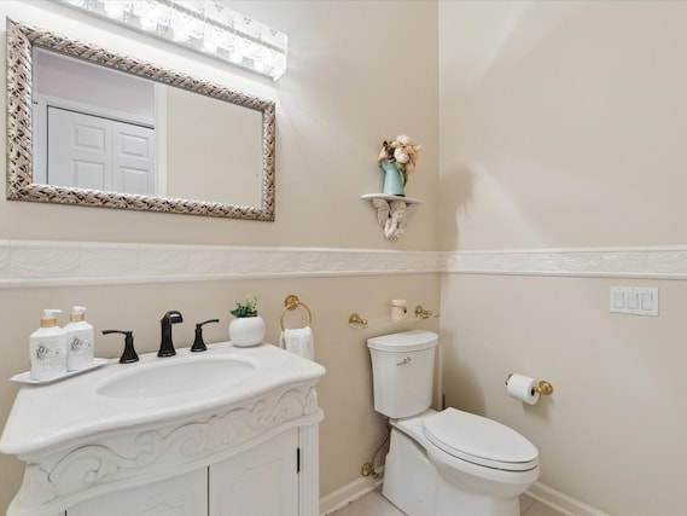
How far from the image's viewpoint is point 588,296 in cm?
148

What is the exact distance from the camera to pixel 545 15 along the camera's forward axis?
5.31 feet

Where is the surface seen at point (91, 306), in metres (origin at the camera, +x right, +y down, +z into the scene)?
(-0.74, 0.14, 0.99)

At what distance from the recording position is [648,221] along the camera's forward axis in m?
1.33

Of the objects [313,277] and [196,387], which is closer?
[196,387]

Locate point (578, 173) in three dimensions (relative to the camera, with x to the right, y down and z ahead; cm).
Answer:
(108, -39, 151)

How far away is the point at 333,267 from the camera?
1555mm

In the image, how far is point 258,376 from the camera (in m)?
0.84

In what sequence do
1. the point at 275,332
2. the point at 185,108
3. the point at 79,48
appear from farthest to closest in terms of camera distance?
the point at 275,332
the point at 185,108
the point at 79,48

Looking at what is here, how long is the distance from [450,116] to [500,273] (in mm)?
992

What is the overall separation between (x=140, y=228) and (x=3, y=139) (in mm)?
376

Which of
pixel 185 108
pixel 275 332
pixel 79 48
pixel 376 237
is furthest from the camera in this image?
pixel 376 237

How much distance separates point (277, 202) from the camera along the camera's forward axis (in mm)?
1380

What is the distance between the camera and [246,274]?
1288mm

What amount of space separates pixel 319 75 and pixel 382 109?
40 centimetres

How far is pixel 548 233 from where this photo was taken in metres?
1.60

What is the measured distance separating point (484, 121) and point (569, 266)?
0.90 metres

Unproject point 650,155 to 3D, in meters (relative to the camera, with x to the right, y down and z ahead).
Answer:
(1.24, -0.41, 1.33)

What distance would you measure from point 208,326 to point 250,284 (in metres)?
0.21

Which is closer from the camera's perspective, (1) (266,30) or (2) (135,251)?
(2) (135,251)

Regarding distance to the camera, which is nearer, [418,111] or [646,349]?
[646,349]

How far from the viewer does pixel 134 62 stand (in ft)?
3.44

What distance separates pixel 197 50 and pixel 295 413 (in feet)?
4.02
